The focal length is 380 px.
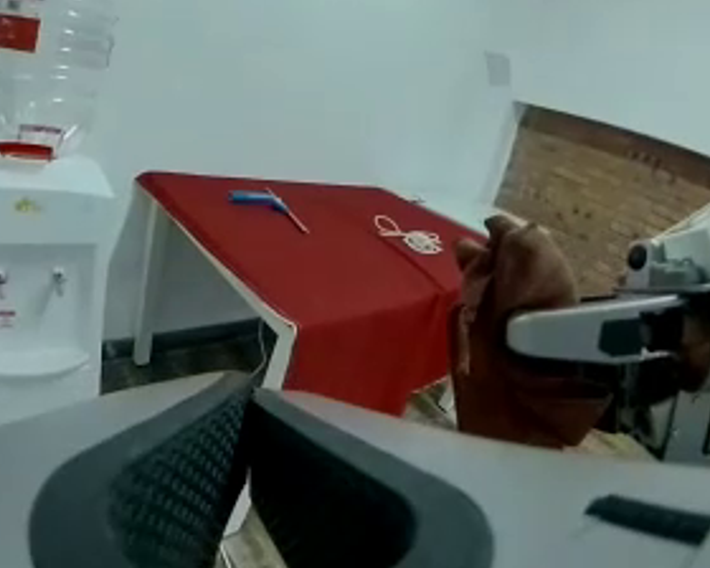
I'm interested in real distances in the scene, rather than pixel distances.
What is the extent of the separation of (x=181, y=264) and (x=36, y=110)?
877 millimetres

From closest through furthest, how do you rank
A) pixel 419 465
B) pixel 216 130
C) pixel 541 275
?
pixel 419 465 → pixel 541 275 → pixel 216 130

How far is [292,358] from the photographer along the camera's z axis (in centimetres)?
60.8

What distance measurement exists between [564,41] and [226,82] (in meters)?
1.936

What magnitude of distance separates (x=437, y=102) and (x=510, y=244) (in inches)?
76.07

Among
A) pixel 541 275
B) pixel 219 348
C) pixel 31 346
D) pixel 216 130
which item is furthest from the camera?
pixel 219 348

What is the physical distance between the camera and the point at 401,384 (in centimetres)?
93.2

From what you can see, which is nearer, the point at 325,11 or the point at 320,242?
the point at 320,242

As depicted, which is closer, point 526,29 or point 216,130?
point 216,130

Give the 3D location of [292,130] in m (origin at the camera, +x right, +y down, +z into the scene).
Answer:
(-0.218, -0.579, 1.364)

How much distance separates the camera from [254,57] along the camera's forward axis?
110.0 cm

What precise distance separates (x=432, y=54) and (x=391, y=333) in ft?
5.037

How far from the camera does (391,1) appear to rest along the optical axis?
138.0cm

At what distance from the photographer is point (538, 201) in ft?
7.649

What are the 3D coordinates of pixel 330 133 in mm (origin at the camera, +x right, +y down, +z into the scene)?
(-80, -613, 1500)

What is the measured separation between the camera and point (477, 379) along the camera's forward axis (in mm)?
232

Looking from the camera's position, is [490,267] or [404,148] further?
[404,148]

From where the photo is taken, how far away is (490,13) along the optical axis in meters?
1.895

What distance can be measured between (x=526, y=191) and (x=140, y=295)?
223.6 cm

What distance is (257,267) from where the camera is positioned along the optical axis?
70.7 centimetres

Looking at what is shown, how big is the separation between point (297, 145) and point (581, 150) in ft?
5.590

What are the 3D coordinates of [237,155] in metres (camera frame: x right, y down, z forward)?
(-0.403, -0.449, 1.250)

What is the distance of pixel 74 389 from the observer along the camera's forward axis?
705 mm
